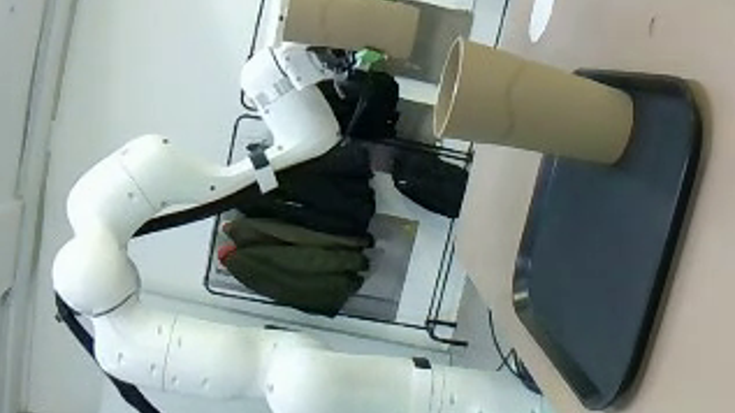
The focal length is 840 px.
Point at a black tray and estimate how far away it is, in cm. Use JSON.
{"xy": [603, 226], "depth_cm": 71.5}
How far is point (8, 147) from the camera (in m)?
3.70
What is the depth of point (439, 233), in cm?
464.6
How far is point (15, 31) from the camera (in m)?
3.45
